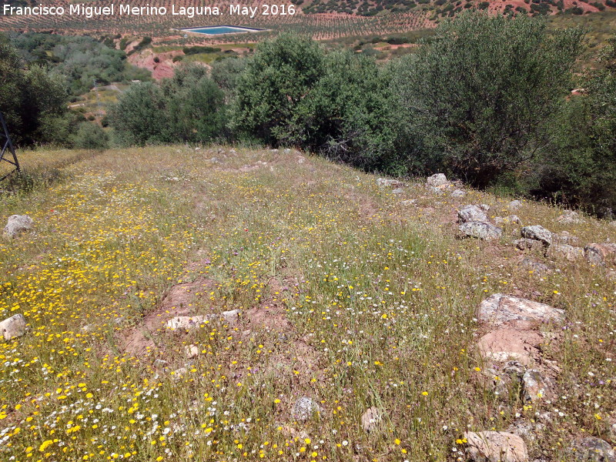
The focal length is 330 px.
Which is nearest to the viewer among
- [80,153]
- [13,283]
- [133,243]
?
[13,283]

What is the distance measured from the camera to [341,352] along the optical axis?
4.50 meters

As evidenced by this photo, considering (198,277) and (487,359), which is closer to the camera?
(487,359)

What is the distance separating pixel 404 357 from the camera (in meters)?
4.24

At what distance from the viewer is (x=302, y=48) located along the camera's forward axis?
2002cm

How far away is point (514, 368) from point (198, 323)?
4.36 metres

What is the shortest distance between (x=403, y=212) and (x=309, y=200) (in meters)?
2.88

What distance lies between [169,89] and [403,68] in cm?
3088

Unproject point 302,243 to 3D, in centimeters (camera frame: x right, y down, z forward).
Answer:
(-11, 29, 753)

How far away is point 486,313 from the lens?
503 cm

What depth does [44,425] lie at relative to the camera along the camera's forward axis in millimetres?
3623

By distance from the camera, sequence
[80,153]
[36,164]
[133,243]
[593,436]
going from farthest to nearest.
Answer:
[80,153] → [36,164] → [133,243] → [593,436]

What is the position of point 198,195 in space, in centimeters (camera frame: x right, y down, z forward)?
(-380, -124, 1155)

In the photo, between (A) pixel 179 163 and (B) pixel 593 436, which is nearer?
(B) pixel 593 436

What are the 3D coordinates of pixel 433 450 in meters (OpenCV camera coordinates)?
(1.20, 2.09, 3.18)

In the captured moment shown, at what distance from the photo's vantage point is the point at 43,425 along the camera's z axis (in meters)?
3.64

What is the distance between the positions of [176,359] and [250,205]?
6.26 meters

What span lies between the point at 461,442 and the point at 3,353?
5.89 meters

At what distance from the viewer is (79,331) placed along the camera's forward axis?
523cm

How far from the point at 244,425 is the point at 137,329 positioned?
2.86 metres

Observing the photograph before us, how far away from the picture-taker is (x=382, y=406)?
3.67 m

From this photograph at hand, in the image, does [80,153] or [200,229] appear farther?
[80,153]

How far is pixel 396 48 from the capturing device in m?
72.5
